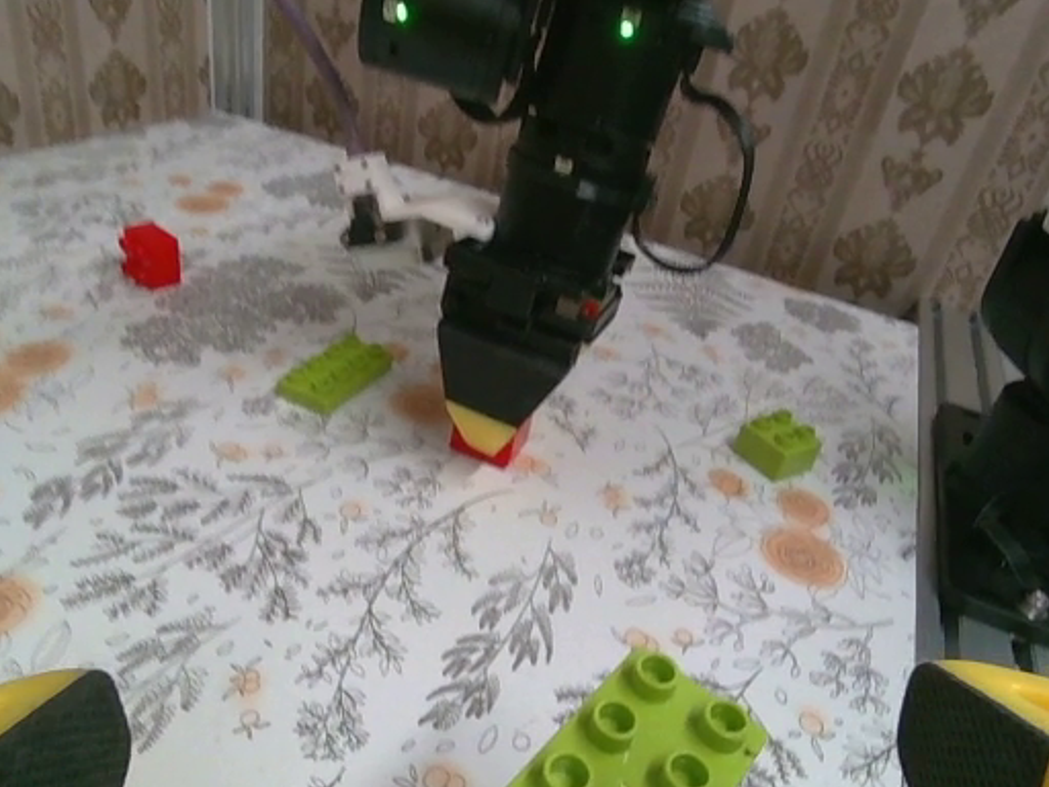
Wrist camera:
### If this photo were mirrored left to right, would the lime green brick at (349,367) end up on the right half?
yes

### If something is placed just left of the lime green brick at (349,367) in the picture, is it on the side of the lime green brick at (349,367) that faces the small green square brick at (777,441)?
no

